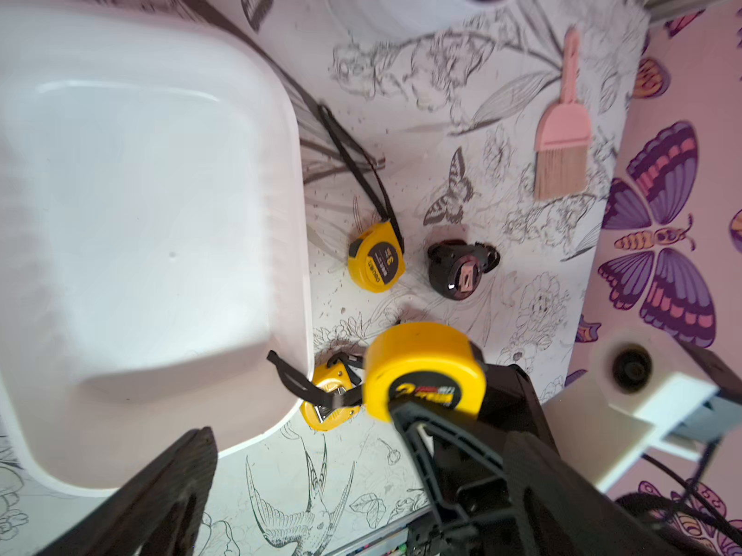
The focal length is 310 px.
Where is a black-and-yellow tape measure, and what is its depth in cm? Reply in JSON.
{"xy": [424, 362], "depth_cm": 13.5}
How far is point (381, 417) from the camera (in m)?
0.159
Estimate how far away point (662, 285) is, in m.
0.502
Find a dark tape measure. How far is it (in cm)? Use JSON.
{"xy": [461, 261], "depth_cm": 32.8}
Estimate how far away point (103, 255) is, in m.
0.207
